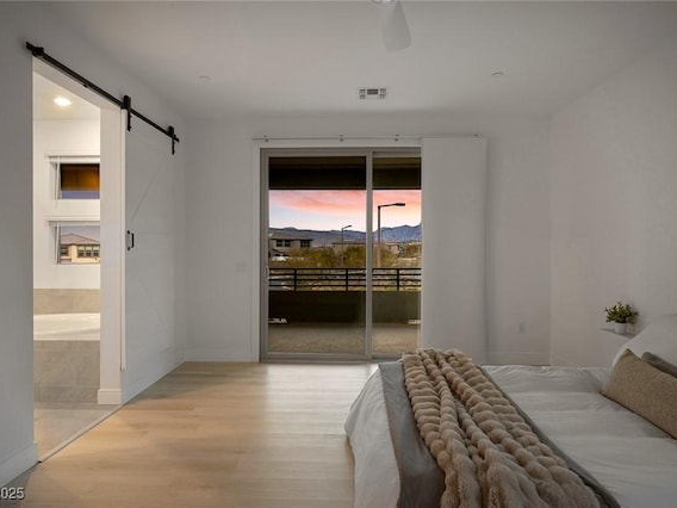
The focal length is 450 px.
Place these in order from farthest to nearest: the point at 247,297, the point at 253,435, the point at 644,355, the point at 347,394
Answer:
the point at 247,297 > the point at 347,394 > the point at 253,435 > the point at 644,355

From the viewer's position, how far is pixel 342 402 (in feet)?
12.0

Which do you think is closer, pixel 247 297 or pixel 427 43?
pixel 427 43

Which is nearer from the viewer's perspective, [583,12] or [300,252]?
[583,12]

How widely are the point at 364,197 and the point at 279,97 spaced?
4.70ft

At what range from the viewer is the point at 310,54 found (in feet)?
11.0

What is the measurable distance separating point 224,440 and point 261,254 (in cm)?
244

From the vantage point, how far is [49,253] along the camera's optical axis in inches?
180

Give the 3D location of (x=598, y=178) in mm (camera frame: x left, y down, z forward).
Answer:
(-2243, -652, 3903)

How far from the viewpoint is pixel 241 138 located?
5.02 m

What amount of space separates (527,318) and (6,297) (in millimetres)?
4562

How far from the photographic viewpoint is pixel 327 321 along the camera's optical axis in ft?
17.3

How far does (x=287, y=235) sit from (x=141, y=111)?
1937 millimetres

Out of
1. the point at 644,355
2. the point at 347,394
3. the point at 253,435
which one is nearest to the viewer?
the point at 644,355

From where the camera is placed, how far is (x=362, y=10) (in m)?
2.73

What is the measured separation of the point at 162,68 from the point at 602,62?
3.44 metres

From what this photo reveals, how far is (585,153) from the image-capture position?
4.13m

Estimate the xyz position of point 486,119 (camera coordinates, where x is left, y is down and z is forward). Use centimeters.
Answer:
(-161, -145, 491)

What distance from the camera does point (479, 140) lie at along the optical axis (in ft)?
15.9

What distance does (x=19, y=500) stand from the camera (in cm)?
222

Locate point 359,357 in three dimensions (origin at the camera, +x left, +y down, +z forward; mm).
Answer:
(-231, 1148, 5043)

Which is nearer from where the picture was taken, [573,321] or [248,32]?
[248,32]

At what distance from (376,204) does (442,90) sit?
1428mm
